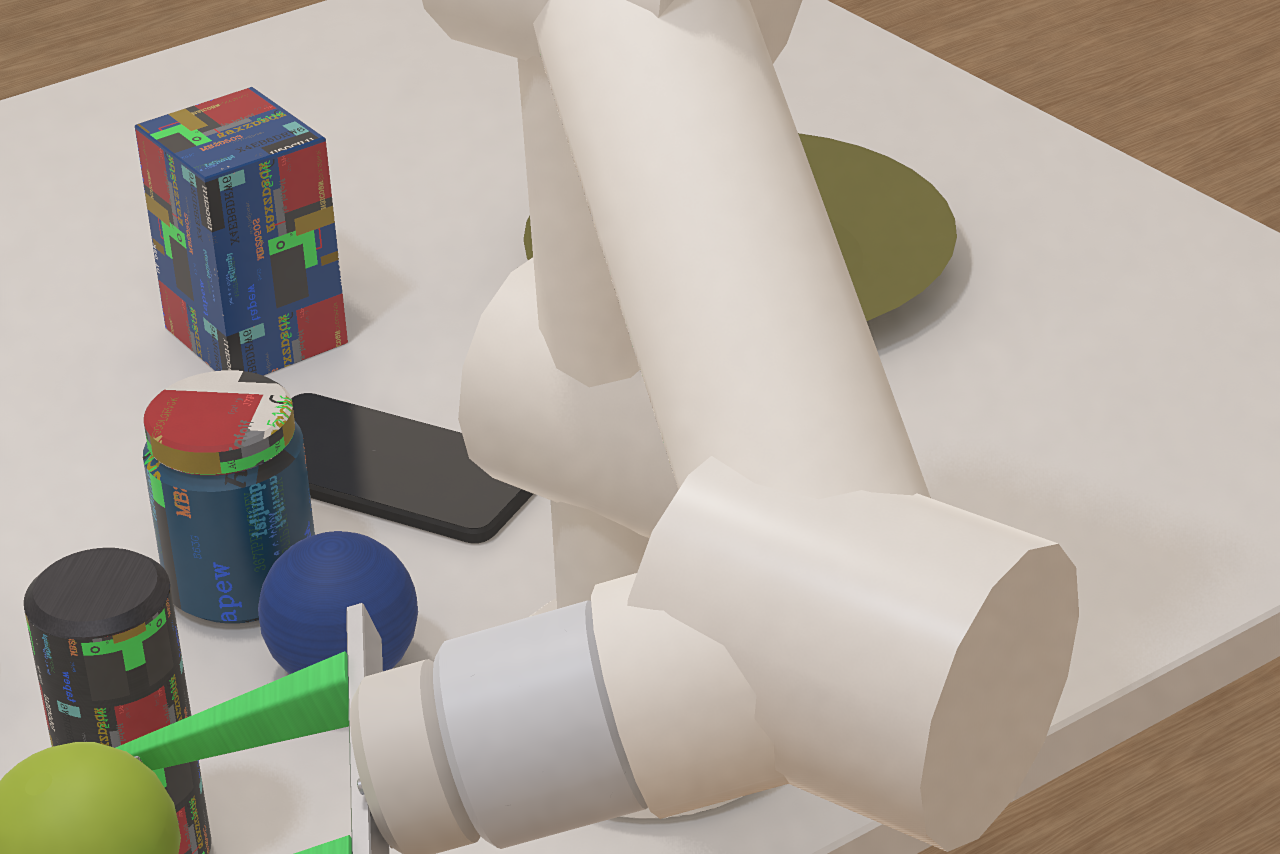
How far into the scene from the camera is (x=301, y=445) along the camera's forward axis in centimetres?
115.2

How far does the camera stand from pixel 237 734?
840 millimetres

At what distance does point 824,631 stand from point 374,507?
1.683ft

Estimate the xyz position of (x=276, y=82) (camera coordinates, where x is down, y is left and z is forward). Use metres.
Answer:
(-0.209, 0.221, 1.622)

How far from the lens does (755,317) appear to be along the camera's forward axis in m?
0.80

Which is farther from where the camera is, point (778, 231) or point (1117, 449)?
point (1117, 449)

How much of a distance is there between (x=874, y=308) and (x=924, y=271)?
0.04 metres

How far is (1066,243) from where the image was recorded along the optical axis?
142.7 cm

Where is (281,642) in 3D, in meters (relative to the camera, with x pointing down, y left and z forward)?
(0.089, 0.147, 1.099)

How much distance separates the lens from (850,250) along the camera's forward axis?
1420mm

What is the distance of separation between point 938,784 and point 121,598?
350mm

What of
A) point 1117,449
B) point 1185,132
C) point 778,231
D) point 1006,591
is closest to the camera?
point 1006,591

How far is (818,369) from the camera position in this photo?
79.7 cm

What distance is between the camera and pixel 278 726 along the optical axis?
0.84 meters

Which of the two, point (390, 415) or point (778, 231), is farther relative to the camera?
point (390, 415)

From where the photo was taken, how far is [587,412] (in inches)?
38.33

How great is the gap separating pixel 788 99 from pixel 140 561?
69.8cm
